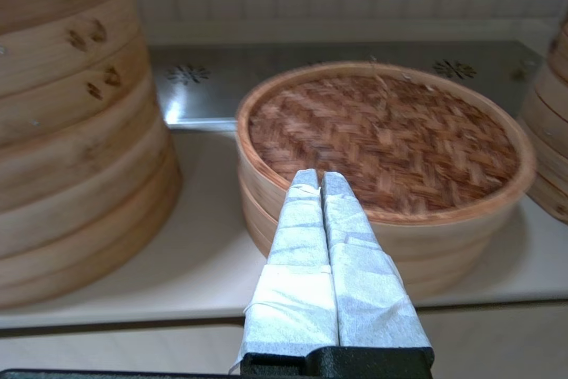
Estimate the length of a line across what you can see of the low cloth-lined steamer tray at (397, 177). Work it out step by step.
Real span ≈ 25.1 cm
Opposite edges: (237, 119), (508, 217)
Span in the image = √((508 − 237)² + (217 − 119)²) = 288 px
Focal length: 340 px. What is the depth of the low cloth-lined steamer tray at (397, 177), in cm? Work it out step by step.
Distance from the camera = focal length × real span ÷ span in the image = 340 × 25.1 ÷ 288 = 29.6 cm
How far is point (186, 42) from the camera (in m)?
0.69
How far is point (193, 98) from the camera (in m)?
0.55
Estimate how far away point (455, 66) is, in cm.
63.5
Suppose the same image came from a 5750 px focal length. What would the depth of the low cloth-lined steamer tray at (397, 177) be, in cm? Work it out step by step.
Distance from the camera = focal length × real span ÷ span in the image = 5750 × 25.1 ÷ 288 = 501.1 cm
